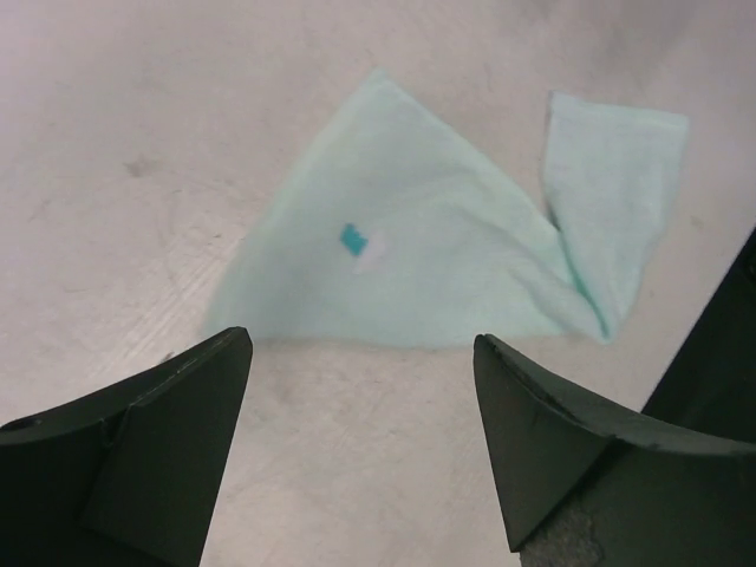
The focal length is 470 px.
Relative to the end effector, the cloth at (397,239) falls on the right.
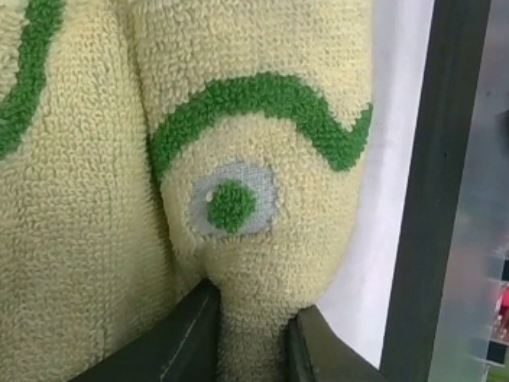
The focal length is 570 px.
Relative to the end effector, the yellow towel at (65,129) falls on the left.
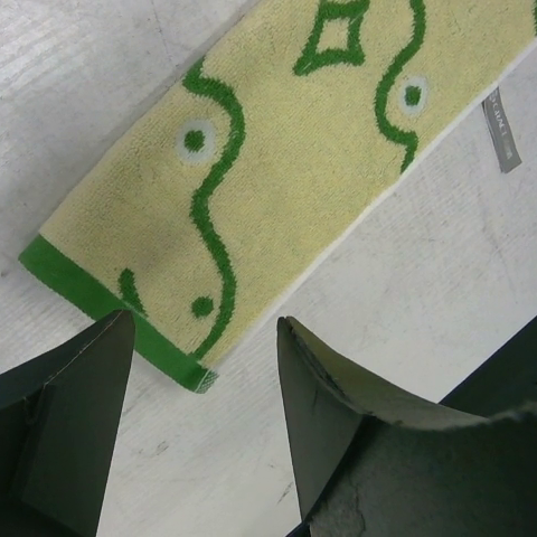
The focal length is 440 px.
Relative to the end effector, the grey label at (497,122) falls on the right.
